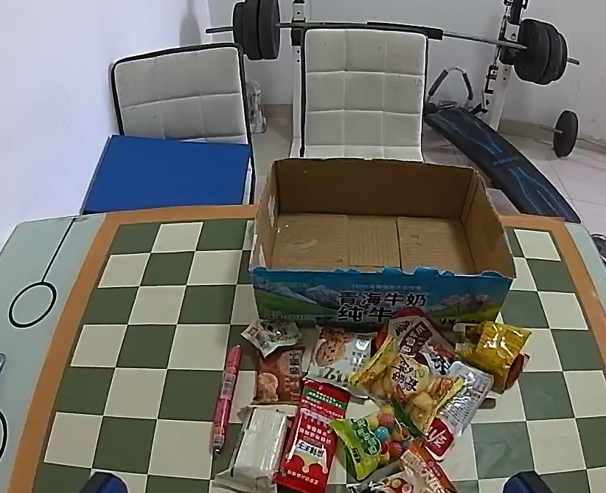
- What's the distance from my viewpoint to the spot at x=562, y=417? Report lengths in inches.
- Roughly 19.1 inches.
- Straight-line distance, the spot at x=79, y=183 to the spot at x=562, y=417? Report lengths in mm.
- Around 1170 millimeters, point to point.
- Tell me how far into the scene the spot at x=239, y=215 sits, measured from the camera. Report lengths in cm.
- It's about 78.0 centimeters away.
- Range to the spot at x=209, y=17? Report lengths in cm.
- Maybe 212.6 centimeters.
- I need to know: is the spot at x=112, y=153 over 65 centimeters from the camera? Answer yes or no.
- yes
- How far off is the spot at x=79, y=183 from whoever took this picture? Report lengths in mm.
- The depth is 1085 millimeters.
